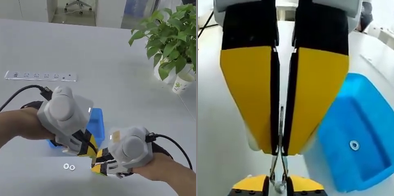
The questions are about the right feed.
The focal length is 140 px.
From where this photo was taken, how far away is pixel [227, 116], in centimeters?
18.5 cm
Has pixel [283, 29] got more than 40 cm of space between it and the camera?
yep
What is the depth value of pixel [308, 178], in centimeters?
13.8 cm
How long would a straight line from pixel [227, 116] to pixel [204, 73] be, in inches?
6.2 in
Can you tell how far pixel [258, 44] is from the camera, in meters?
0.049 m
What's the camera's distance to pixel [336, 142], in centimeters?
13.9 cm
